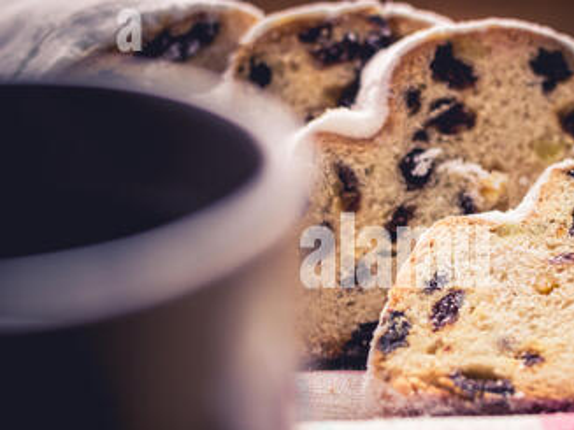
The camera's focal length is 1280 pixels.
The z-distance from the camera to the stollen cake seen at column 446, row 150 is 33.5 cm.
